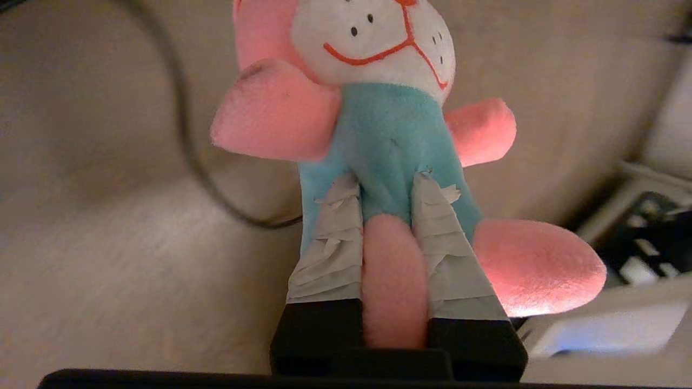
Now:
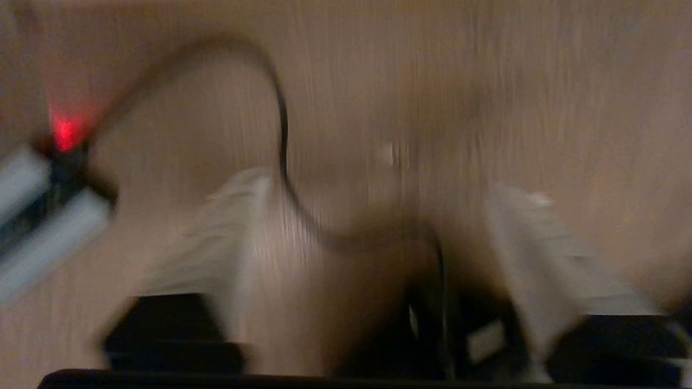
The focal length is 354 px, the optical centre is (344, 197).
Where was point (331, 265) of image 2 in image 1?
[261, 252]
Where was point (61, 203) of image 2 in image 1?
out of view
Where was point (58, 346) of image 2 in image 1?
out of view
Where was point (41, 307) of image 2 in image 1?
out of view
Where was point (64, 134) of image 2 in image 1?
out of view
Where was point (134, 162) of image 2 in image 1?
out of view
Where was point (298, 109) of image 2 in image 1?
[194, 74]
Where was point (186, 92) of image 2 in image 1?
[22, 56]
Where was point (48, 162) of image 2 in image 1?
out of view
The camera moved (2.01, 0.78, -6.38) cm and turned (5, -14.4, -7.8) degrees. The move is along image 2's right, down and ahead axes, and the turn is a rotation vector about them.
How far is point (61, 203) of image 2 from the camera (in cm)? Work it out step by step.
Match in image 1: out of view, so can't triangulate
Estimated depth ≈ 40.4 cm
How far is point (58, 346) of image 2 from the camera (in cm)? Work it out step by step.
Match in image 1: out of view, so can't triangulate
Estimated depth ≈ 51.0 cm
